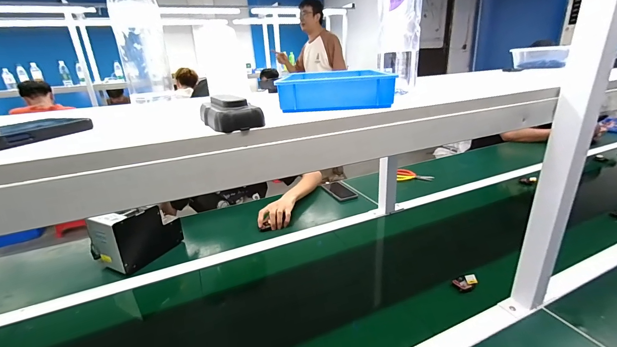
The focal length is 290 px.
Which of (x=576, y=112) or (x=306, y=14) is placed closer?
(x=576, y=112)

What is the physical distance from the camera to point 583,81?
0.429 metres

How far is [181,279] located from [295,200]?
0.411 meters

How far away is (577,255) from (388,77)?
3.216ft

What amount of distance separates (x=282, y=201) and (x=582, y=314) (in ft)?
2.414

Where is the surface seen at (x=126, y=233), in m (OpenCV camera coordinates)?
(-0.435, 0.142, 0.690)

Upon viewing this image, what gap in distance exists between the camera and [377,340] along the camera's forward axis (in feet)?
1.697

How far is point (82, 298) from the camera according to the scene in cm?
66.2

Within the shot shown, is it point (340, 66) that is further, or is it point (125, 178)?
point (340, 66)

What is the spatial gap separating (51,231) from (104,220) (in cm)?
197.2

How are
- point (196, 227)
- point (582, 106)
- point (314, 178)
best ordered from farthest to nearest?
point (314, 178) → point (196, 227) → point (582, 106)

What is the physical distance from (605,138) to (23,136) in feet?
7.930

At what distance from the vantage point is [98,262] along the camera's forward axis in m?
0.730

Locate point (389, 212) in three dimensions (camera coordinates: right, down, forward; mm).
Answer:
(259, 124, 931)

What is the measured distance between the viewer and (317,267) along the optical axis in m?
1.048

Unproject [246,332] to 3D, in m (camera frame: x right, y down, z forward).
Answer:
(-0.152, 0.386, 0.708)

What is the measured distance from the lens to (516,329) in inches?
20.93

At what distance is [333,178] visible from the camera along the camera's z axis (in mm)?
2762

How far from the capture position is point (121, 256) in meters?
0.687

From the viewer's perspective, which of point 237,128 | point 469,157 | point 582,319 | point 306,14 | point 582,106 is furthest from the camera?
point 306,14

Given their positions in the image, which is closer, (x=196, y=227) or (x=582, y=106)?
(x=582, y=106)

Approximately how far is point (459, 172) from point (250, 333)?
113.2cm

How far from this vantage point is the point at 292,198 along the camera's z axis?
973 millimetres
